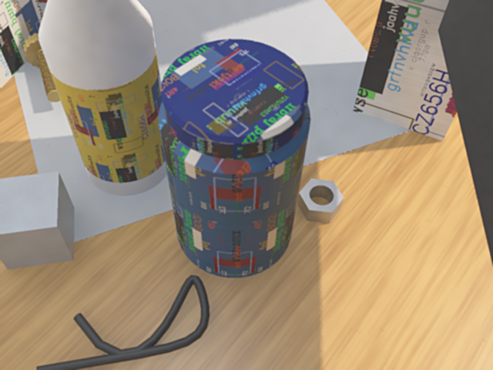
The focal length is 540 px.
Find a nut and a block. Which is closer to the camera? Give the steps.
Nut: pixel (323, 192), depth ≈ 36.4 cm
Block: pixel (35, 220), depth ≈ 30.6 cm
Depths: 30.6 < 36.4
Closer: block
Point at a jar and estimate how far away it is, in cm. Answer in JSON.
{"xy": [234, 153], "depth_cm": 23.4}
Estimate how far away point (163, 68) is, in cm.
44.3
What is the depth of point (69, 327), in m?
0.311
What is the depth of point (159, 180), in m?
0.371
